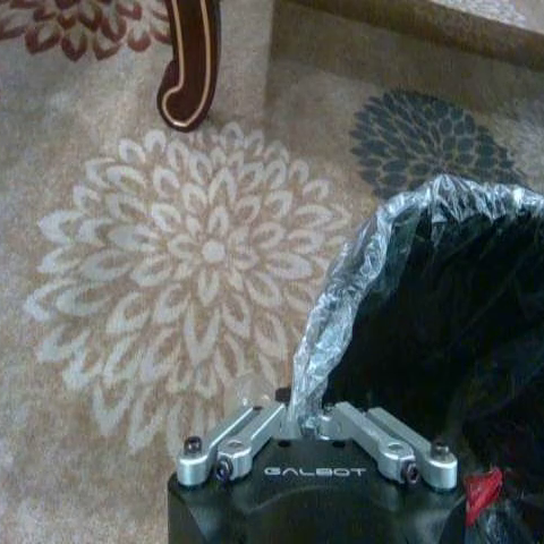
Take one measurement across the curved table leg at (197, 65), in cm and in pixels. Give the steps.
Real span ≈ 6.9 cm
Endpoints: (170, 63), (217, 67)
Span in pixels = √((217 − 170)² + (67 − 63)²) = 47 px
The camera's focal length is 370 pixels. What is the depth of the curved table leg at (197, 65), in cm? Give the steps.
Distance = focal length × real span / span in pixels = 370 × 6.9 / 47 = 54.3 cm
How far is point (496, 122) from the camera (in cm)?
80.8
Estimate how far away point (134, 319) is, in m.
0.440
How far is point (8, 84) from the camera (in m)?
0.579
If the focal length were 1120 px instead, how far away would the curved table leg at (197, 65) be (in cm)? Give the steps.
Distance = focal length × real span / span in pixels = 1120 × 6.9 / 47 = 164.4 cm
